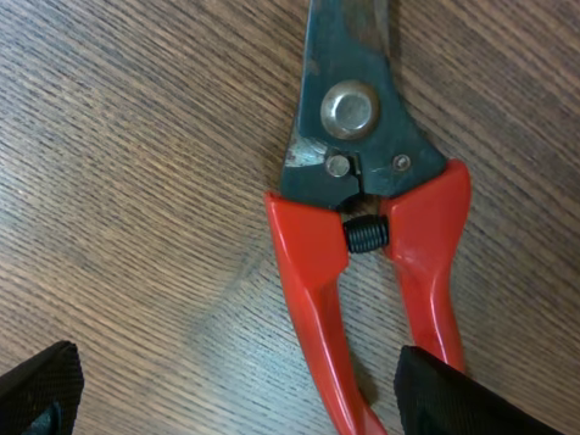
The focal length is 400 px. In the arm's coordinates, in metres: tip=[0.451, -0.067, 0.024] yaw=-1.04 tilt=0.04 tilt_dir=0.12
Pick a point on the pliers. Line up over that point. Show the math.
Pliers: at (361, 152)
Going straight down, the gripper lands at: (235, 286)
Offset right in the picture ≈ 0.030 m
Offset up in the picture ≈ 0.047 m
Picture right, in the arm's axes = (cos(yaw), sin(yaw)) = (cos(-1.04), sin(-1.04)) = (0.506, -0.862)
Picture up, in the arm's axes = (-sin(yaw), cos(yaw)) = (0.862, 0.506)
Move = offset right · picture right + offset up · picture up = 0.030 · (0.506, -0.862) + 0.047 · (0.862, 0.506) = (0.056, -0.002) m
New position = tip + move = (0.451, -0.067) + (0.056, -0.002) = (0.507, -0.069) m
Distance to move = √(0.056² + (-0.002)²) = 0.056 m
Lined up to begin with (within 0.02 m)? 0.056 ≥ 0.02, so no
